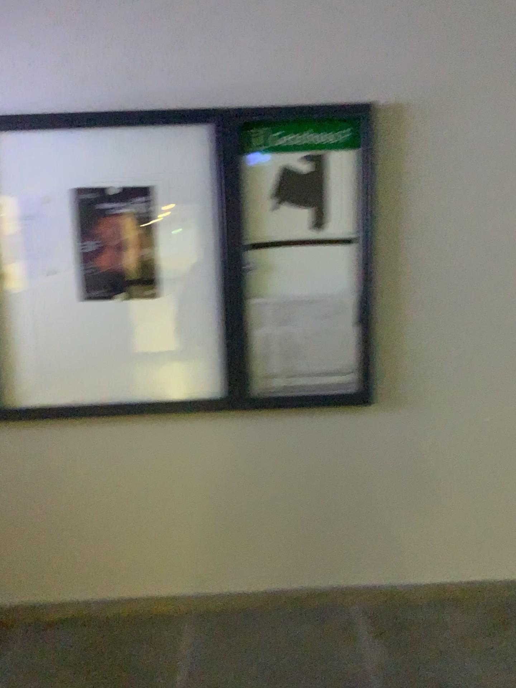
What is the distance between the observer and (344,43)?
2.07 metres

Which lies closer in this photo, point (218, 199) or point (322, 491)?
point (218, 199)

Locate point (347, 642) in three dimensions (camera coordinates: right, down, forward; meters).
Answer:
(0.34, 1.15, 2.14)

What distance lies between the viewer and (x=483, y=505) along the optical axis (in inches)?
93.7

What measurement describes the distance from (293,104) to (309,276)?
0.63 m

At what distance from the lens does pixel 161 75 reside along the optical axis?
2076 millimetres

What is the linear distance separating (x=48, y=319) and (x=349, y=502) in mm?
1415

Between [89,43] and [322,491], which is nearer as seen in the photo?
[89,43]

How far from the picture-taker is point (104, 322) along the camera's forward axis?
2.22 m

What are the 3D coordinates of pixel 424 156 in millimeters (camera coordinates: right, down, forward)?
(628, -676, 2137)

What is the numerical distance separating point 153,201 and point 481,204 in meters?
1.24

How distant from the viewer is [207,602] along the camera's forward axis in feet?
7.84

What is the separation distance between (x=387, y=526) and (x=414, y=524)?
11 centimetres

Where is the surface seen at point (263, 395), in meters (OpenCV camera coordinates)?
(0.03, 0.23, 2.26)

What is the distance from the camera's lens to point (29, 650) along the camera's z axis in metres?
2.17

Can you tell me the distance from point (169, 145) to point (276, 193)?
44 centimetres

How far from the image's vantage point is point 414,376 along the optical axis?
7.47 ft

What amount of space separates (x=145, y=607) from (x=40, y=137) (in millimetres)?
1910

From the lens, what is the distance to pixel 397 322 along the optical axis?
7.36ft

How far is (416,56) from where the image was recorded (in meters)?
2.08
